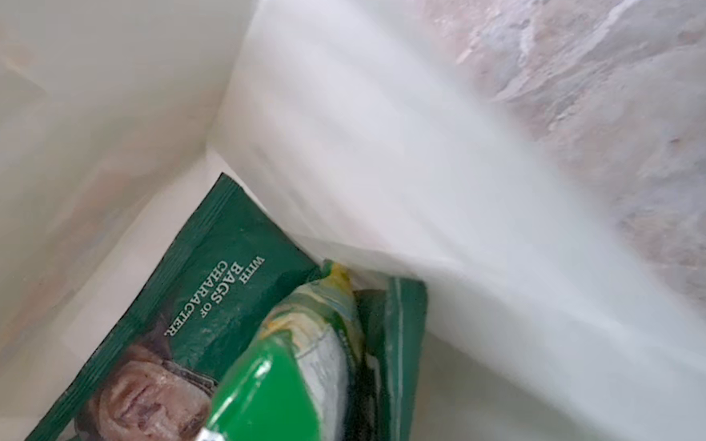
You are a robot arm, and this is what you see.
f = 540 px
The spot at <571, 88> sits 32.9 centimetres from the camera.
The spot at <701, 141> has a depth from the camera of 29.3 centimetres.
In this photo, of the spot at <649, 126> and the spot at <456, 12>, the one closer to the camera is the spot at <649, 126>.
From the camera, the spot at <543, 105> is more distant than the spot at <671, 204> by 4.6 centimetres.
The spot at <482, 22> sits 37.4 centimetres from the camera.
